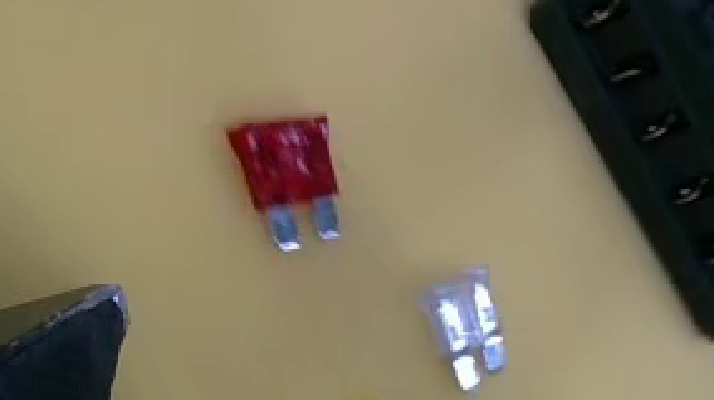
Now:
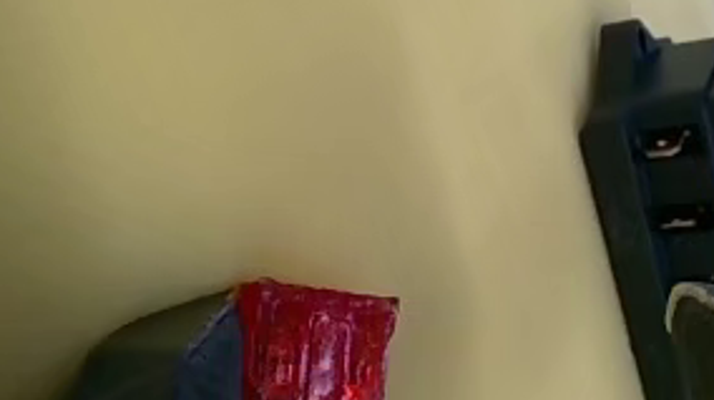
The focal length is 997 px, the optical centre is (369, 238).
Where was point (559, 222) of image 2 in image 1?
[514, 85]
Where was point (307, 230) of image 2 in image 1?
[268, 79]
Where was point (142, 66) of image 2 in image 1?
out of view
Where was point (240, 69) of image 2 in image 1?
out of view
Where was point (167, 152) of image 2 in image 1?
[154, 31]
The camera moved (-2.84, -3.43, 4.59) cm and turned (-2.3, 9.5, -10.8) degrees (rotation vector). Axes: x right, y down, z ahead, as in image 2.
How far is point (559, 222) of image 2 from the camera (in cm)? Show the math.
Match in image 1: (514, 85)
Lens distortion: small
Corrected for the turn = (514, 85) rotated by (2.3, -9.5, 10.8) degrees = (379, 60)
Parallax in x = 379 - 559 = -180 px
Pixels from centre = 379 - 369 = 10 px
Depth = (focal length × move right - pixels from centre × move ahead) / parallax = (997 × (-2.84) - 10 × 4.59) / (-180) = (-2831.48 - 45.9) / (-180) = -2877.38 / (-180) = 16.0 cm
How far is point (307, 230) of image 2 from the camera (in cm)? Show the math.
Match in image 1: (268, 79)
Lens distortion: small
Corrected for the turn = (268, 79) rotated by (2.3, -9.5, 10.8) degrees = (133, 0)
Parallax in y = 0 - 230 = -230 px
Pixels from centre = 0 - 238 = -238 px
Depth = (focal length × move down - pixels from centre × move ahead) / parallax = (997 × (-3.43) - (-238) × 4.59) / (-230) = (-3419.71 - (-1092.42)) / (-230) = -2327.29 / (-230) = 10.1 cm
